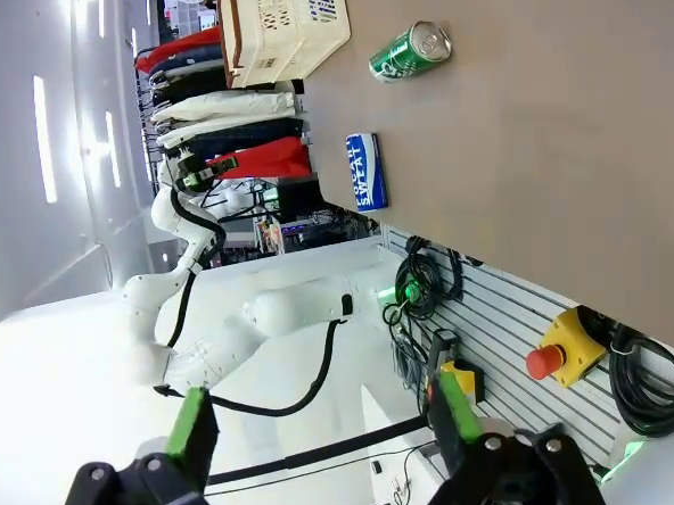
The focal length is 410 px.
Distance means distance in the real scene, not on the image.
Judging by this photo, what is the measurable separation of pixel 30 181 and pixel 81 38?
2631 millimetres

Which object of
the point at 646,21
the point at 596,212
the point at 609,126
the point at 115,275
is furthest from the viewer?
the point at 115,275

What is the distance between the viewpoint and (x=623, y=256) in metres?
0.263

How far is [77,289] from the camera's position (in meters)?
3.088

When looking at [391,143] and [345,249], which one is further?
[345,249]

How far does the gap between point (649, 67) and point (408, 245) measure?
71.5 centimetres

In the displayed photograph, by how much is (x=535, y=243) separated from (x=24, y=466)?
2810 millimetres

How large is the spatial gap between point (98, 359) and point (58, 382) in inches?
12.06

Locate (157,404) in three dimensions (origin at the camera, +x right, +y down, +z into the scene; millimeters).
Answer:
(-915, 772, 1860)

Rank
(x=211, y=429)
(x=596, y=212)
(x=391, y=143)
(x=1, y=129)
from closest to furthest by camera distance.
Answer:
(x=211, y=429) → (x=596, y=212) → (x=391, y=143) → (x=1, y=129)

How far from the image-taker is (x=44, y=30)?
9.260 ft

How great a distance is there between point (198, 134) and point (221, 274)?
72.3cm

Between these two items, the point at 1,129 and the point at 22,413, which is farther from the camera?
the point at 1,129

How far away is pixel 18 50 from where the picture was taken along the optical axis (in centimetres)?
233.9

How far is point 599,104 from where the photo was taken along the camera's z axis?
0.254 metres

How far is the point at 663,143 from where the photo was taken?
0.680 ft

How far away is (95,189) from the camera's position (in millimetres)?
4033

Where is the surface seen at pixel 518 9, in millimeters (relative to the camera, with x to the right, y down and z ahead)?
(164, -220, 300)

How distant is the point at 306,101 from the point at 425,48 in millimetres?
715

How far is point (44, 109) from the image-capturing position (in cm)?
286.3

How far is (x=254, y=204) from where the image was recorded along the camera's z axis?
323.2 centimetres

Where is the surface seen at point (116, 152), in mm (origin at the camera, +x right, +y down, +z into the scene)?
(-3065, -1408, 5054)
